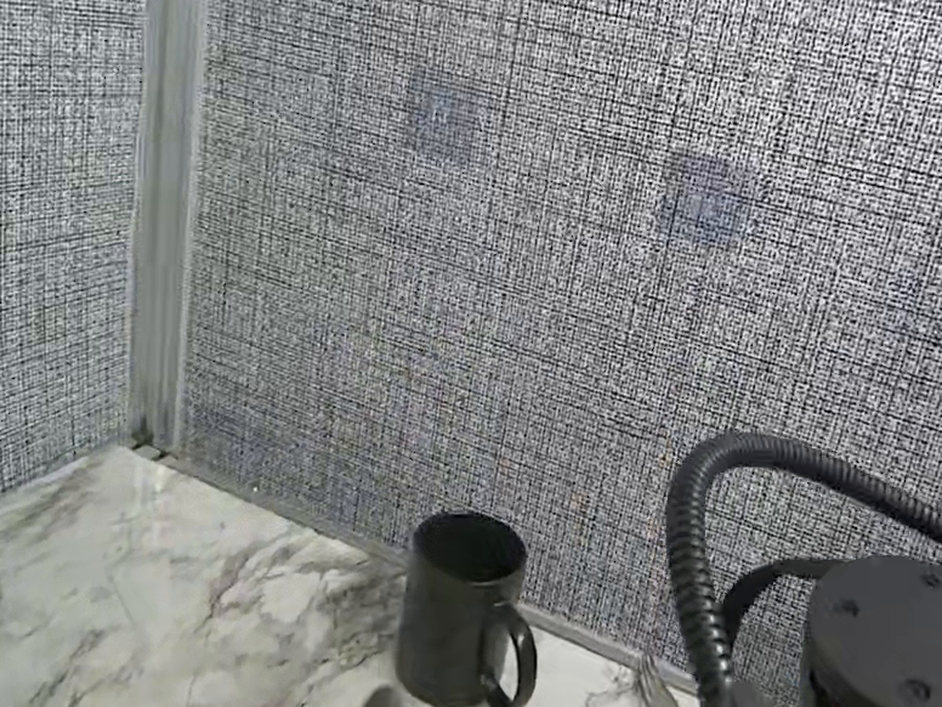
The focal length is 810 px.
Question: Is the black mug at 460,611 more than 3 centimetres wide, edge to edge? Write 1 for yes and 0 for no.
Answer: 1

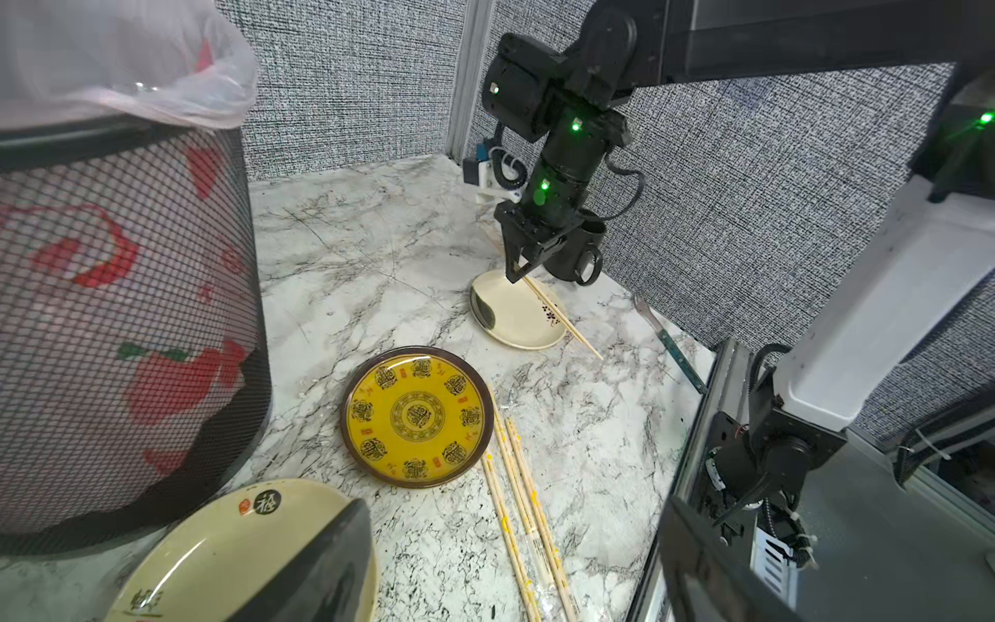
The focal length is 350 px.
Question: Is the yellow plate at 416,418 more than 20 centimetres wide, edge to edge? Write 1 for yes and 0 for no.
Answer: 0

